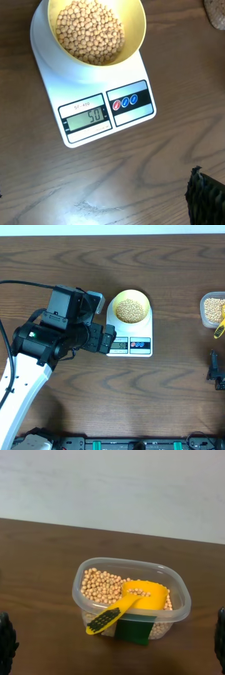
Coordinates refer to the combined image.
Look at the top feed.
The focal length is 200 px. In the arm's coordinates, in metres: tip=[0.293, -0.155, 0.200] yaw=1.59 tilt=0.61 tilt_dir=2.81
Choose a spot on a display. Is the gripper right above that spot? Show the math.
Display: pixel (87, 117)
Spot straight below the gripper: (59, 151)
Offset right in the image ≈ 0.037 m
Offset up in the image ≈ 0.049 m
Image right, in the arm's axes = (cos(yaw), sin(yaw)) = (cos(1.59), sin(1.59)) = (-0.019, 1.000)
Image up, in the arm's axes = (-sin(yaw), cos(yaw)) = (-1.000, -0.019)
Move = offset right * image right + offset up * image up = 0.037 * (-0.019, 1.000) + 0.049 * (-1.000, -0.019) = (-0.050, 0.036) m
Target = tip + move = (0.293, -0.155) + (-0.050, 0.036) = (0.243, -0.119) m
Distance to move = sqrt((-0.050)^2 + 0.036^2) = 0.062 m
Lined up (within 0.02 m)? 0.062 >= 0.02, so no
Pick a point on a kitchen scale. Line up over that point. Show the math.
Kitchen scale: pixel (98, 93)
Spot straight below the gripper: (59, 151)
Offset right in the image ≈ 0.053 m
Offset up in the image ≈ 0.083 m
Image right, in the arm's axes = (cos(yaw), sin(yaw)) = (cos(1.59), sin(1.59)) = (-0.019, 1.000)
Image up, in the arm's axes = (-sin(yaw), cos(yaw)) = (-1.000, -0.019)
Move = offset right * image right + offset up * image up = 0.053 * (-0.019, 1.000) + 0.083 * (-1.000, -0.019) = (-0.084, 0.051) m
Target = tip + move = (0.293, -0.155) + (-0.084, 0.051) = (0.209, -0.104) m
Distance to move = sqrt((-0.084)^2 + 0.051^2) = 0.098 m
Already lined up (within 0.02 m)? 0.098 >= 0.02, so no
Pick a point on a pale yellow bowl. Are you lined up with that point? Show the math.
Pale yellow bowl: pixel (133, 37)
Spot straight below the gripper: (59, 151)
Offset right in the image ≈ 0.086 m
Offset up in the image ≈ 0.150 m
Image right, in the arm's axes = (cos(yaw), sin(yaw)) = (cos(1.59), sin(1.59)) = (-0.019, 1.000)
Image up, in the arm's axes = (-sin(yaw), cos(yaw)) = (-1.000, -0.019)
Move = offset right * image right + offset up * image up = 0.086 * (-0.019, 1.000) + 0.150 * (-1.000, -0.019) = (-0.152, 0.083) m
Target = tip + move = (0.293, -0.155) + (-0.152, 0.083) = (0.141, -0.072) m
Distance to move = sqrt((-0.152)^2 + 0.083^2) = 0.173 m
Lined up (within 0.02 m)? 0.173 >= 0.02, so no
